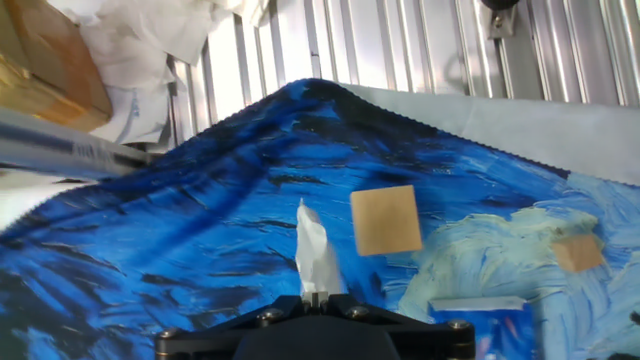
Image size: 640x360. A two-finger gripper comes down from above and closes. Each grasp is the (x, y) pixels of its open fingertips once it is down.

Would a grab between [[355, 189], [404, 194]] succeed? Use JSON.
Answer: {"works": false, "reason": "too_narrow"}

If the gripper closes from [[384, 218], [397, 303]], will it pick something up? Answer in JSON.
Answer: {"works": false, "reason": "finger_hits_object"}

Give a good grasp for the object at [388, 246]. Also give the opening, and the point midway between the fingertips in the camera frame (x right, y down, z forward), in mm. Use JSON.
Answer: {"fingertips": [[341, 225], [423, 216]], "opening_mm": 81, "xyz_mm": [58, 44, 443]}

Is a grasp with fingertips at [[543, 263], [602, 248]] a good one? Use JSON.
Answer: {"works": true}

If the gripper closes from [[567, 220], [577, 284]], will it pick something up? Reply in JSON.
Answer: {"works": true}

